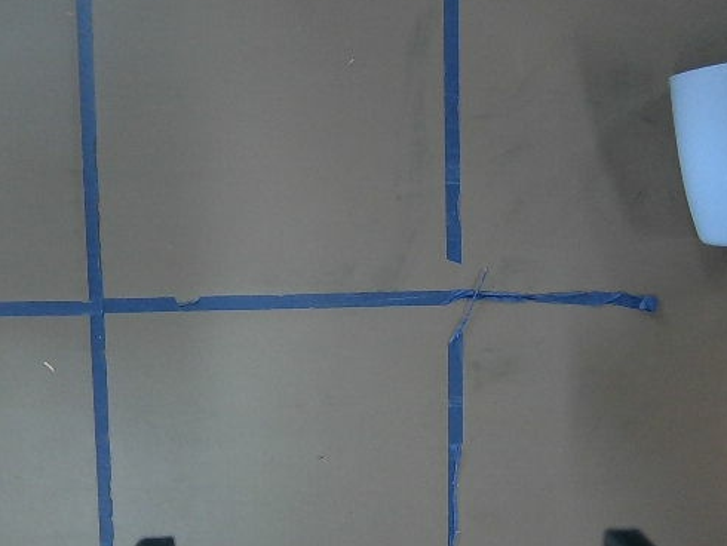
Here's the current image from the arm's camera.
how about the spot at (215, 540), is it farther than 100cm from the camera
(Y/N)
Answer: N
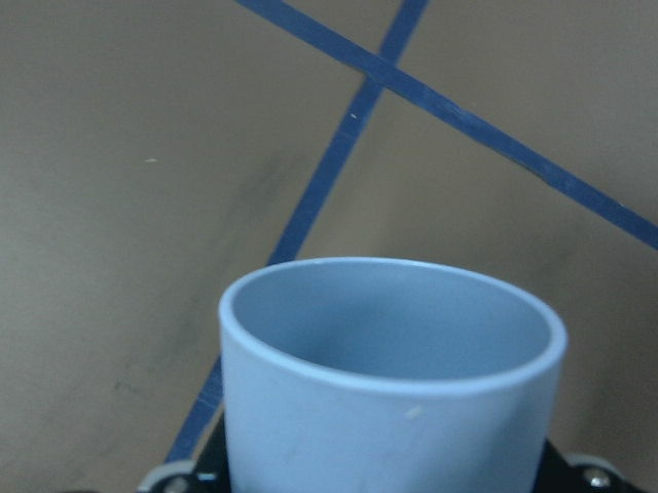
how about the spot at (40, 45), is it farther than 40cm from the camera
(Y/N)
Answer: N
